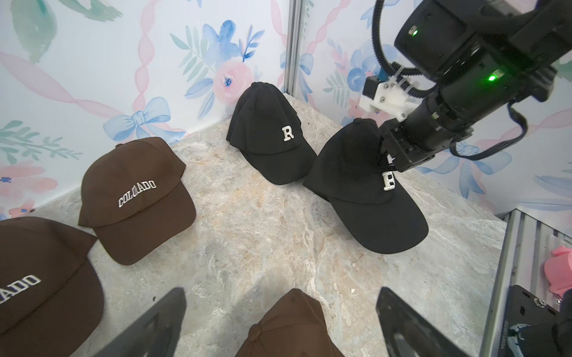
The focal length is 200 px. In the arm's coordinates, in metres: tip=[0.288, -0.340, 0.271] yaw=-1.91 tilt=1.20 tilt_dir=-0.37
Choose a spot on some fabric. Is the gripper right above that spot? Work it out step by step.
Fabric: pixel (290, 331)
Where the gripper would land: (272, 338)
Gap right in the picture ≈ 0.020 m
Gap up in the picture ≈ 0.006 m
Picture right, in the arm's axes = (cos(yaw), sin(yaw)) = (cos(-1.91), sin(-1.91)) = (-0.333, -0.943)
Picture up, in the arm's axes = (-sin(yaw), cos(yaw)) = (0.943, -0.333)
Move = gap right × picture right + gap up × picture up = 0.020 × (-0.333, -0.943) + 0.006 × (0.943, -0.333) = (-0.001, -0.021) m
Target = tip + move = (0.288, -0.340) + (-0.001, -0.021) = (0.287, -0.361) m
Length of the move = √((-0.001)² + (-0.021)²) = 0.021 m
Lined up (within 0.02 m)? 0.021 ≥ 0.02, so no
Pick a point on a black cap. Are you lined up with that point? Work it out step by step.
Black cap: pixel (350, 176)
Where the gripper would land: (272, 338)
Gap right in the picture ≈ 0.126 m
Gap up in the picture ≈ 0.206 m
Picture right, in the arm's axes = (cos(yaw), sin(yaw)) = (cos(-1.91), sin(-1.91)) = (-0.333, -0.943)
Picture up, in the arm's axes = (-sin(yaw), cos(yaw)) = (0.943, -0.333)
Move = gap right × picture right + gap up × picture up = 0.126 × (-0.333, -0.943) + 0.206 × (0.943, -0.333) = (0.152, -0.187) m
Target = tip + move = (0.288, -0.340) + (0.152, -0.187) = (0.440, -0.527) m
Length of the move = √(0.152² + (-0.187)²) = 0.241 m
Lined up (within 0.02 m)? 0.241 ≥ 0.02, so no
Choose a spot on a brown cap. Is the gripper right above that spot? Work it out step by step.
Brown cap: pixel (138, 207)
Where the gripper would land: (272, 338)
Gap right in the picture ≈ -0.244 m
Gap up in the picture ≈ 0.182 m
Picture right, in the arm's axes = (cos(yaw), sin(yaw)) = (cos(-1.91), sin(-1.91)) = (-0.333, -0.943)
Picture up, in the arm's axes = (-sin(yaw), cos(yaw)) = (0.943, -0.333)
Move = gap right × picture right + gap up × picture up = -0.244 × (-0.333, -0.943) + 0.182 × (0.943, -0.333) = (0.253, 0.169) m
Target = tip + move = (0.288, -0.340) + (0.253, 0.169) = (0.541, -0.171) m
Length of the move = √(0.253² + 0.169²) = 0.304 m
Lined up (within 0.02 m)? 0.304 ≥ 0.02, so no
